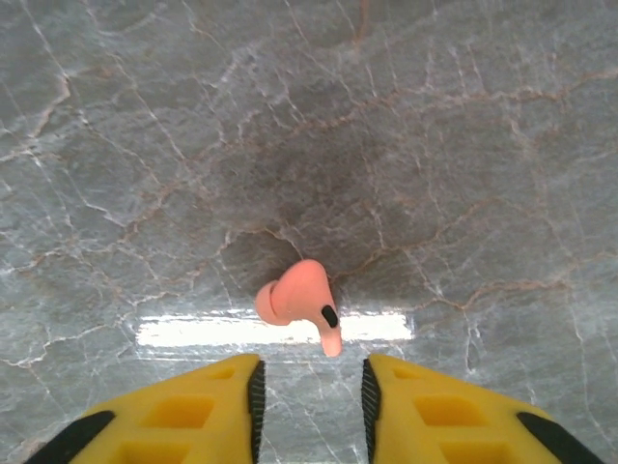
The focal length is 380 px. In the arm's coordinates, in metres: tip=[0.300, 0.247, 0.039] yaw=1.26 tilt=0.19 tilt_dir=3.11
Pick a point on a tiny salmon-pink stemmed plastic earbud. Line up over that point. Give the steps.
Tiny salmon-pink stemmed plastic earbud: pixel (296, 297)
Going straight down, the gripper lands at: (316, 340)
Offset right in the picture ≈ -0.005 m
Offset up in the picture ≈ 0.014 m
Picture right, in the arm's axes = (cos(yaw), sin(yaw)) = (cos(1.26), sin(1.26)) = (0.306, 0.952)
Picture up, in the arm's axes = (-sin(yaw), cos(yaw)) = (-0.952, 0.306)
Move = offset right × picture right + offset up × picture up = -0.005 × (0.306, 0.952) + 0.014 × (-0.952, 0.306) = (-0.015, 0.000) m
New position = tip + move = (0.300, 0.247) + (-0.015, 0.000) = (0.285, 0.247) m
Distance to move = √((-0.015)² + 0.000²) = 0.015 m
Lined up to begin with (within 0.02 m)? 0.015 < 0.02, so yes
